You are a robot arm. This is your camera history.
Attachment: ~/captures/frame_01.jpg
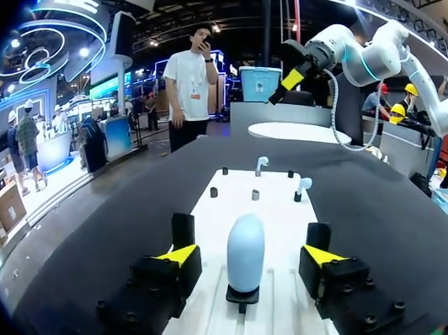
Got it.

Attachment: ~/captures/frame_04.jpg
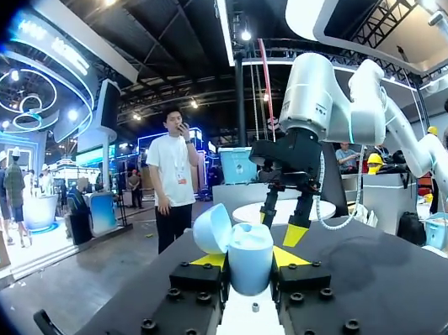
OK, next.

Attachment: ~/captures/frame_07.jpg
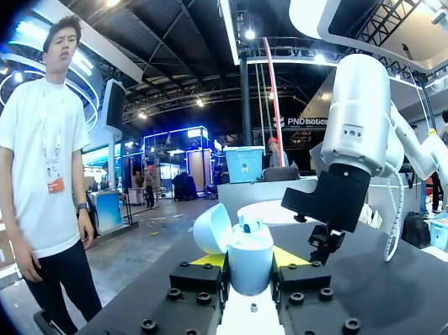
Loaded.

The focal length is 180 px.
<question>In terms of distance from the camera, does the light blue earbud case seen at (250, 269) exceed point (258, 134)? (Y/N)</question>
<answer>N.</answer>
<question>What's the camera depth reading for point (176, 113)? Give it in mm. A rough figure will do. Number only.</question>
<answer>6215</answer>
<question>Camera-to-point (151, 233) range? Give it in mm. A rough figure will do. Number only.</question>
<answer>2764</answer>
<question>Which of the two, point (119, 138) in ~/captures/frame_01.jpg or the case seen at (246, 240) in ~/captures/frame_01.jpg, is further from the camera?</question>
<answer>point (119, 138) in ~/captures/frame_01.jpg</answer>
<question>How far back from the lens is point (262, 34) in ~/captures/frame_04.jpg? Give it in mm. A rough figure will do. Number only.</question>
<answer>2573</answer>
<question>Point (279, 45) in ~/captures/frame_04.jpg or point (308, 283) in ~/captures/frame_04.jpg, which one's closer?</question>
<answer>point (308, 283) in ~/captures/frame_04.jpg</answer>
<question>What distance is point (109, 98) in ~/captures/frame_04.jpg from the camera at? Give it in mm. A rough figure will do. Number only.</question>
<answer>2573</answer>
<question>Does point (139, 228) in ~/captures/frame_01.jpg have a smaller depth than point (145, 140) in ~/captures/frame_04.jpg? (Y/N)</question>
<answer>Y.</answer>
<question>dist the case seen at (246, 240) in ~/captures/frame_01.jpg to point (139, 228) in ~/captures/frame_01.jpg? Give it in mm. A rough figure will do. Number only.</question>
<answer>162</answer>
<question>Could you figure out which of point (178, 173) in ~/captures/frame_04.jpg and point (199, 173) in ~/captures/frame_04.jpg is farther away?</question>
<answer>point (199, 173) in ~/captures/frame_04.jpg</answer>
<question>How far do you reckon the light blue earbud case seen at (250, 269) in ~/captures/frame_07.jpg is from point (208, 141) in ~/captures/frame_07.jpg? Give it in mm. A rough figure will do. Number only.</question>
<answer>5730</answer>
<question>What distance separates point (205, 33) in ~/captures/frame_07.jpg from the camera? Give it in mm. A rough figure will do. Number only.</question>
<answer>3508</answer>
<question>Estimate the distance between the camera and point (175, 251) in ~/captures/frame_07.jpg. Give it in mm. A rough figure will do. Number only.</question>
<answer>477</answer>
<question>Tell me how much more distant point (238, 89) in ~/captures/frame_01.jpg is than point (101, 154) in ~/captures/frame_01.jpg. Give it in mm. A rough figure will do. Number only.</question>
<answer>2619</answer>
